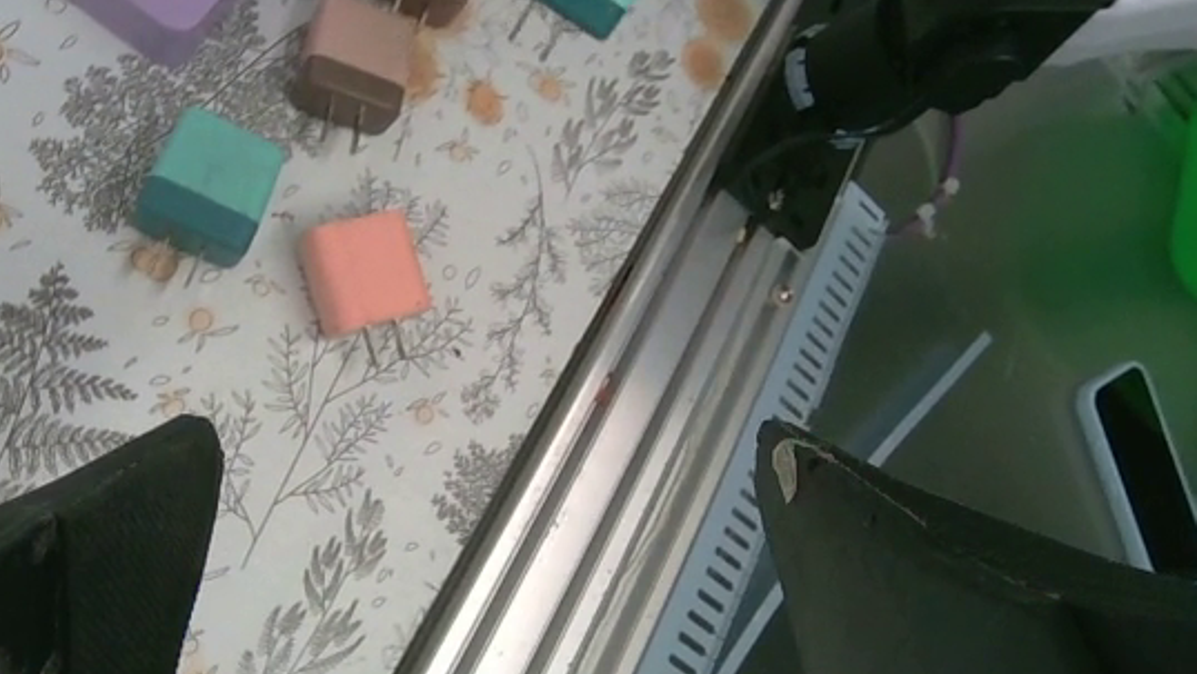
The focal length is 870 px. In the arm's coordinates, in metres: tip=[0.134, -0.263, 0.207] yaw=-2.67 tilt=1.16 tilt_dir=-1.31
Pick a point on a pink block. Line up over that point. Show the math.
Pink block: at (365, 276)
Going straight down, the gripper lands at: (251, 492)
Gap right in the picture ≈ 0.032 m
Gap up in the picture ≈ 0.080 m
Picture right, in the arm's axes = (cos(yaw), sin(yaw)) = (cos(-2.67), sin(-2.67)) = (-0.891, -0.454)
Picture up, in the arm's axes = (-sin(yaw), cos(yaw)) = (0.454, -0.891)
Move = gap right * picture right + gap up * picture up = 0.032 * (-0.891, -0.454) + 0.080 * (0.454, -0.891) = (0.008, -0.086) m
Target = tip + move = (0.134, -0.263) + (0.008, -0.086) = (0.142, -0.349) m
Length of the move = sqrt(0.008^2 + (-0.086)^2) = 0.086 m
Lined up to begin with (within 0.02 m)? 0.086 >= 0.02, so no
